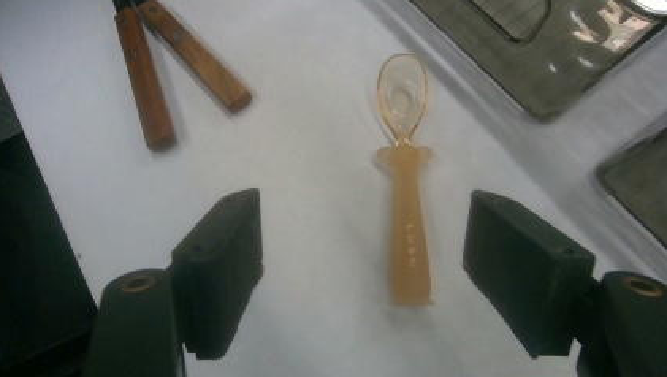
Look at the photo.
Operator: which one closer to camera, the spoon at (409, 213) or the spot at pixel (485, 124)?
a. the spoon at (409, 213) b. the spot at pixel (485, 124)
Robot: a
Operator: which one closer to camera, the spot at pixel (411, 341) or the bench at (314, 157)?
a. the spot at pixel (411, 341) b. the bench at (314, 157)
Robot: a
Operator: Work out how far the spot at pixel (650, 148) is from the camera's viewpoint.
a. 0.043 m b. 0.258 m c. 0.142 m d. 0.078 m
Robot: c
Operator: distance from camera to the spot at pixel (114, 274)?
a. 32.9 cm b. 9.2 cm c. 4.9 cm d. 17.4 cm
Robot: d
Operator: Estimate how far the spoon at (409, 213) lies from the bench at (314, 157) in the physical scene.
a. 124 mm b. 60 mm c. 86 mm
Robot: b
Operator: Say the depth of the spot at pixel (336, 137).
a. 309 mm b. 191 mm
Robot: b
